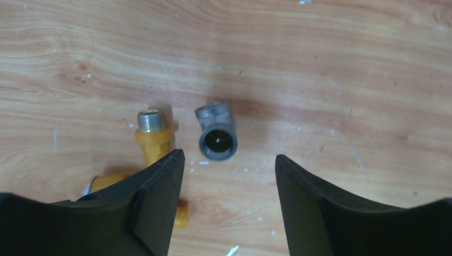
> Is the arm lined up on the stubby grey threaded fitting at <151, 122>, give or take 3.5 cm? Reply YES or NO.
NO
